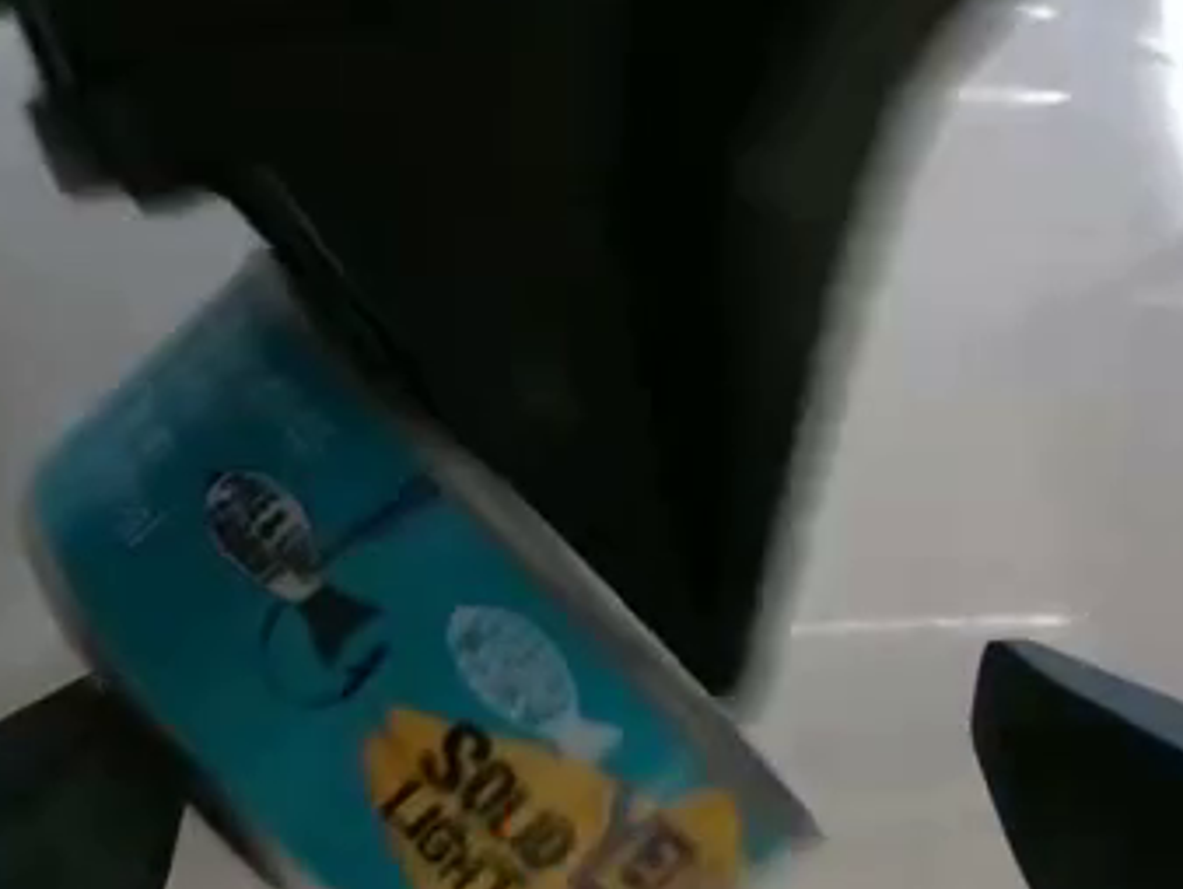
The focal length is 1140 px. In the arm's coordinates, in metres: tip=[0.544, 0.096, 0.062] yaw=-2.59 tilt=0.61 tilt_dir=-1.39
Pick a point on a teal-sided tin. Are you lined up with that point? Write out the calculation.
Teal-sided tin: pixel (491, 789)
Where the gripper would land if lowered straight down: (617, 708)
Gap right in the picture ≈ -0.019 m
Gap up in the picture ≈ -0.007 m
Picture right, in the arm's axes = (cos(yaw), sin(yaw)) = (cos(-2.59), sin(-2.59)) = (-0.852, -0.524)
Picture up, in the arm's axes = (-sin(yaw), cos(yaw)) = (0.524, -0.852)
Move = gap right × picture right + gap up × picture up = -0.019 × (-0.852, -0.524) + (-0.007) × (0.524, -0.852) = (0.013, 0.016) m
Target = tip + move = (0.544, 0.096) + (0.013, 0.016) = (0.557, 0.112) m
Distance to move = √(0.013² + 0.016²) = 0.021 m
Lined up (within 0.02 m)? 0.021 ≥ 0.02, so no
